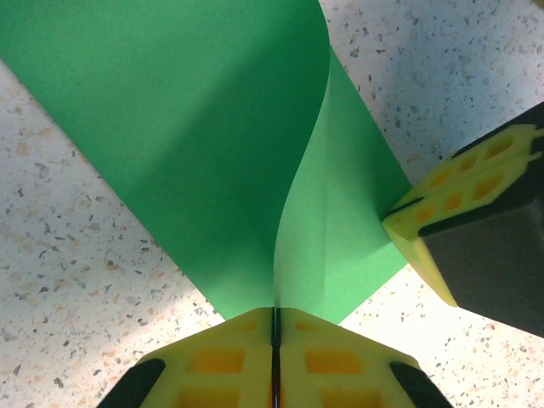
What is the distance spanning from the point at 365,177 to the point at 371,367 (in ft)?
0.299

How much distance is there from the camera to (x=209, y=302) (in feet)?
0.428

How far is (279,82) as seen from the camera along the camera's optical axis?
0.411ft

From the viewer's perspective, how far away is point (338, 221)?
0.139 meters

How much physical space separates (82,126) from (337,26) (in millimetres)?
102

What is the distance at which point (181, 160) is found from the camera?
4.72 inches

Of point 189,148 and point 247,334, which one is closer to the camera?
point 247,334

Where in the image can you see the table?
(76, 204)

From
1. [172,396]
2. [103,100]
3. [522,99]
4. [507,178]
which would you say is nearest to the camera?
[172,396]

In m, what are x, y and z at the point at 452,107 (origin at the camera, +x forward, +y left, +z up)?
(0.149, -0.082, 0.043)

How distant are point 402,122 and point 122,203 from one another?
11.8cm

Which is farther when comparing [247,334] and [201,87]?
[201,87]

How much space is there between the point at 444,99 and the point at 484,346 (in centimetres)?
13.0

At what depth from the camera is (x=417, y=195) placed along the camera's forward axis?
0.432 ft

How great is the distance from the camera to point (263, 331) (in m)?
0.075

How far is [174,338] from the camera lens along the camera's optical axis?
0.423 ft

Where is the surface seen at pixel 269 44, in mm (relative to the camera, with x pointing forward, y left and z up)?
(123, 1, 59)

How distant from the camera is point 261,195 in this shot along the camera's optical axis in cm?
12.9
